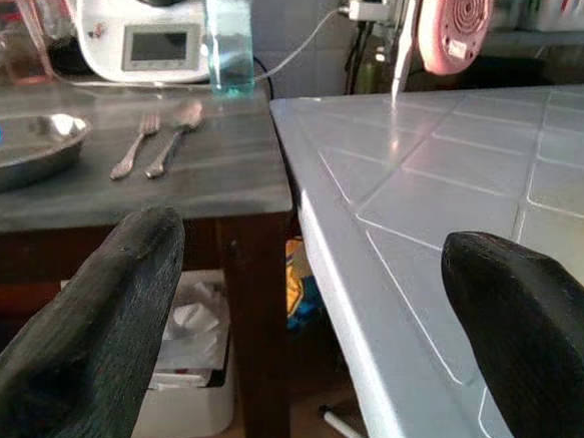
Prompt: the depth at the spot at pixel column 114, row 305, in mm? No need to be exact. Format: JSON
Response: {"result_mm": 64}

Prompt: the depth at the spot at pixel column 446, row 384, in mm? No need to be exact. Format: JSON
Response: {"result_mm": 172}

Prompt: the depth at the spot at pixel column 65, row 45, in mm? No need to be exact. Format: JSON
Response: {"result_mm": 780}

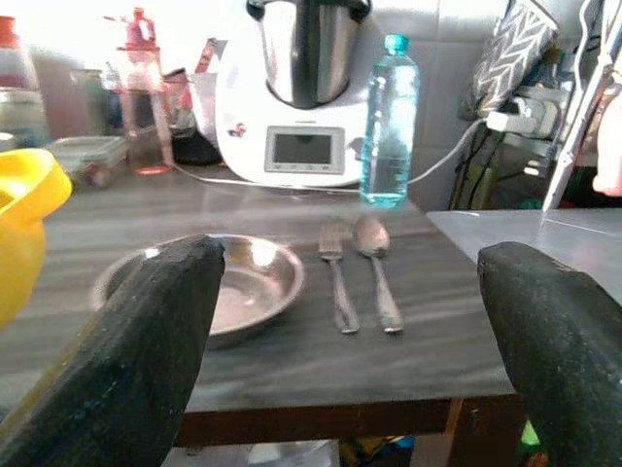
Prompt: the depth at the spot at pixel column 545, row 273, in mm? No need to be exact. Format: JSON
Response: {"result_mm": 77}

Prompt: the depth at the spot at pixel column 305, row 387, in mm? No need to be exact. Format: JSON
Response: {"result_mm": 258}

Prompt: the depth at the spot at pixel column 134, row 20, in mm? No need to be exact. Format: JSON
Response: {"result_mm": 621}

